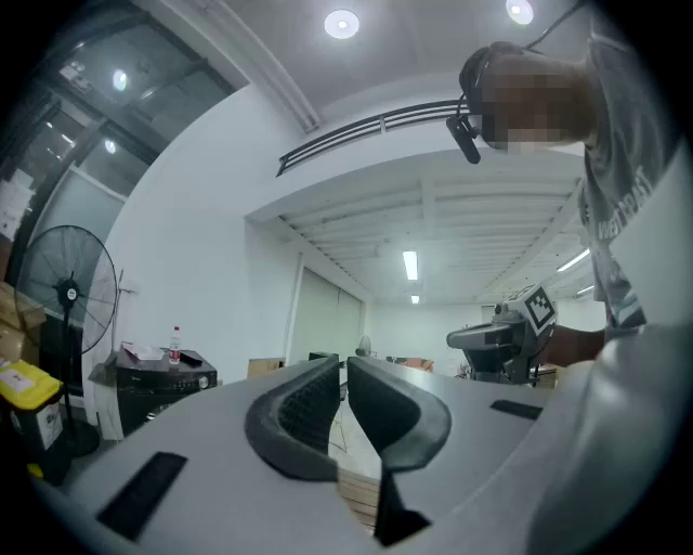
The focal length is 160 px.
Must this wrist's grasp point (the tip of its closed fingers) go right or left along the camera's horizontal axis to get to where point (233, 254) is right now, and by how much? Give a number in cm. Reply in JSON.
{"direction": "left", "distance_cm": 122.1}

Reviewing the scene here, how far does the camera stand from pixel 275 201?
150.7 cm

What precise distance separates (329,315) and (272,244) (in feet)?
6.972

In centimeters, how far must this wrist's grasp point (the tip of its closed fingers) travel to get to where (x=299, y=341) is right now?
289.3

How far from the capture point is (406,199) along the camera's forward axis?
1.635 meters

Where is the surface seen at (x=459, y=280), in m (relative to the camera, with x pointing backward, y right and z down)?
(-3.332, 2.715, 0.037)

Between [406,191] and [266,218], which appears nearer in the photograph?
[406,191]

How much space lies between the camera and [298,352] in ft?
8.672

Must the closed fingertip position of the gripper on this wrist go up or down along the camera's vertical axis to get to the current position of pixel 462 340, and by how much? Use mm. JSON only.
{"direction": "down", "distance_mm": 48}

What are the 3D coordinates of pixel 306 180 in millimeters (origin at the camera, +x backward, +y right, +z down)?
(-1366, -329, -909)

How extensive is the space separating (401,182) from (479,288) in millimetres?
3938

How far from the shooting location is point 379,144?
1132 millimetres

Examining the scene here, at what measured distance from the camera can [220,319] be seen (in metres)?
1.451

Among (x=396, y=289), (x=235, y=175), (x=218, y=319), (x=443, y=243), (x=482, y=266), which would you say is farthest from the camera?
(x=396, y=289)

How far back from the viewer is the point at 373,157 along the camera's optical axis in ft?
3.643

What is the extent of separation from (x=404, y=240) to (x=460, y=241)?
84.6 cm

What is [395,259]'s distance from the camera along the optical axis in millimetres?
2912

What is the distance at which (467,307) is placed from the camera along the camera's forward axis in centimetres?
475.0

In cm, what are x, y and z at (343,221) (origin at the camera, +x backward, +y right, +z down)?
(-213.8, 1.6, -76.9)

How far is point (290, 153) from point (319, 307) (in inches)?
111.87

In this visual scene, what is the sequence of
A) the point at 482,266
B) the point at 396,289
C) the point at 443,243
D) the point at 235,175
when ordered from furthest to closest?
1. the point at 396,289
2. the point at 482,266
3. the point at 443,243
4. the point at 235,175

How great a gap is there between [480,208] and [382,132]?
1.376 metres

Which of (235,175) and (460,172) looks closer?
(460,172)

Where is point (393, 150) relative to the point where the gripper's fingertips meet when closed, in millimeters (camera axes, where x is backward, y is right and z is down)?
(-939, 388, -1051)

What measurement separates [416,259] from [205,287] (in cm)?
252.2

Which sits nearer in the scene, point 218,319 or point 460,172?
point 460,172

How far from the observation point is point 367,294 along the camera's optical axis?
5387 millimetres
